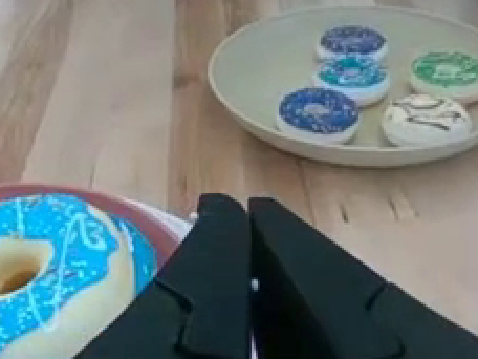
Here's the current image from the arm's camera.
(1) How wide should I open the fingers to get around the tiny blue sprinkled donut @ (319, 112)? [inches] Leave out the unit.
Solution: 1.9
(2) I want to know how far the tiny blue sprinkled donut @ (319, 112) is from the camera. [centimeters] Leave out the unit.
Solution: 41.2
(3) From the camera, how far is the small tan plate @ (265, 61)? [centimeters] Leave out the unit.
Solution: 49.2
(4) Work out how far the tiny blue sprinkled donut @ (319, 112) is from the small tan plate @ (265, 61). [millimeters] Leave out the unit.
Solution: 91
